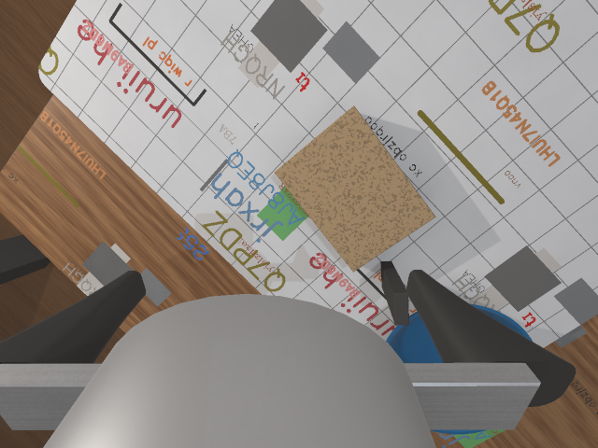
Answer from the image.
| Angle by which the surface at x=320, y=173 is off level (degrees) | 0° |
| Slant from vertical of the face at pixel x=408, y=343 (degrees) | 90° |
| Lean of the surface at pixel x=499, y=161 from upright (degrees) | 90° |
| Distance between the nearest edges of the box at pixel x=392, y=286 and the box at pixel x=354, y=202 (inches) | 0.7 inches |
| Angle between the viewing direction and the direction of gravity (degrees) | 15° |
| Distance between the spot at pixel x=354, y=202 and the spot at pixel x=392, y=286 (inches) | 3.4 inches |
